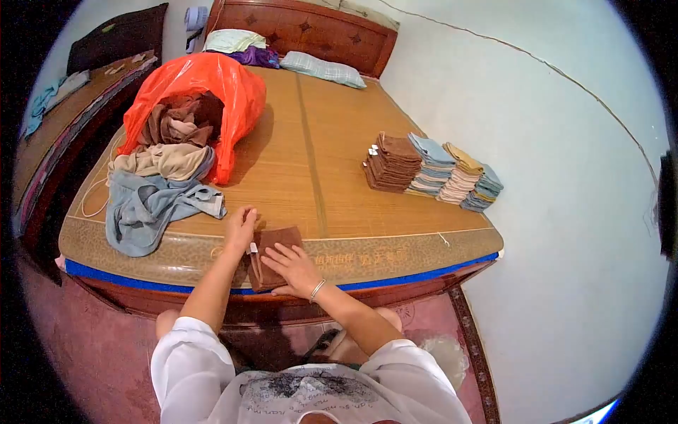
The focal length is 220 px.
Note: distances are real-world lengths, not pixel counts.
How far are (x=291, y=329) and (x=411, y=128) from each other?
1402 mm

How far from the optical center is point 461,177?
81.0cm

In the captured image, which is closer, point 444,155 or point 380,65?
point 444,155

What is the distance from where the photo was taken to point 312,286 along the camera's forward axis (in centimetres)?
42.1

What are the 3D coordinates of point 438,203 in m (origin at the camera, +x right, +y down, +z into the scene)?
(0.392, -0.008, 0.849)

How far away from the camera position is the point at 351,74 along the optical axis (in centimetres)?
150.9

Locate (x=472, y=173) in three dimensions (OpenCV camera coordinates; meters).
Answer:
(0.540, -0.138, 0.795)

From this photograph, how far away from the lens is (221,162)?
48.8cm

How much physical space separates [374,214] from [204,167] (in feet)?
1.736

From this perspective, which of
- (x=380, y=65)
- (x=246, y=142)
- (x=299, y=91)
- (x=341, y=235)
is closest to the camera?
(x=341, y=235)

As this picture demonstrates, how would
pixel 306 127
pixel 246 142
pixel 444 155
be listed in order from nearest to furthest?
pixel 246 142 → pixel 444 155 → pixel 306 127

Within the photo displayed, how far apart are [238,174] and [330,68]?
131.6 centimetres

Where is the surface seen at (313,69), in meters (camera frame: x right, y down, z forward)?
(-0.235, -1.036, 1.397)

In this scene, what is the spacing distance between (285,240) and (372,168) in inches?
16.84

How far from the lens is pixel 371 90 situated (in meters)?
1.671

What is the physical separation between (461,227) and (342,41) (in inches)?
73.52

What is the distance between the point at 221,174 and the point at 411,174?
0.621 metres

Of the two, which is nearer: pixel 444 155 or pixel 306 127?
pixel 444 155

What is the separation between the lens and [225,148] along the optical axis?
0.483 metres

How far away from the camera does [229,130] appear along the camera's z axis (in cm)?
48.0

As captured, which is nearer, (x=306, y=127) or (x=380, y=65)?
(x=306, y=127)

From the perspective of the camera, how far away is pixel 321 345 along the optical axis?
0.730 meters

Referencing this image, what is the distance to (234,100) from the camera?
471mm
